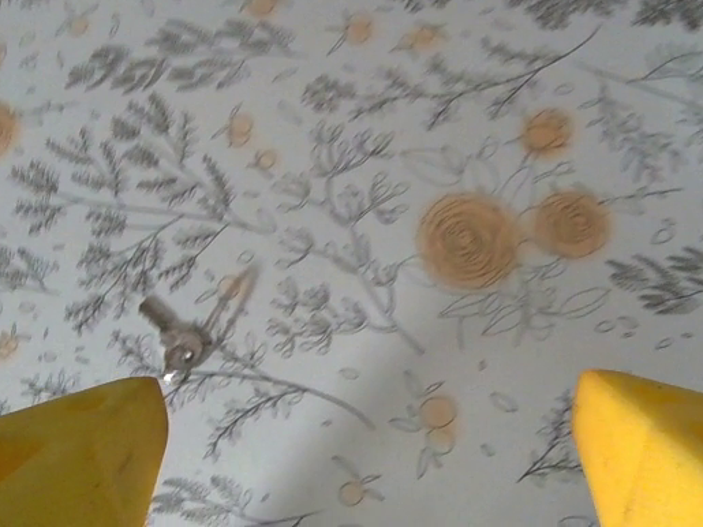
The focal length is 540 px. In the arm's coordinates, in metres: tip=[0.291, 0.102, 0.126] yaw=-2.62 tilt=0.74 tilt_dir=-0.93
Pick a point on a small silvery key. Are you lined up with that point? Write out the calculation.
Small silvery key: at (175, 339)
Where the gripper would land if it went straight down: (399, 380)
Offset right in the image: about -0.089 m
Offset up in the image: about 0.016 m
Image right, in the arm's axes = (cos(yaw), sin(yaw)) = (cos(-2.62), sin(-2.62)) = (-0.867, -0.498)
Image up, in the arm's axes = (-sin(yaw), cos(yaw)) = (0.498, -0.867)
Move = offset right * image right + offset up * image up = -0.089 * (-0.867, -0.498) + 0.016 * (0.498, -0.867) = (0.085, 0.030) m
Target = tip + move = (0.291, 0.102) + (0.085, 0.030) = (0.376, 0.132) m
Distance to move = sqrt(0.085^2 + 0.030^2) = 0.090 m
Lined up (within 0.02 m)? 0.090 >= 0.02, so no
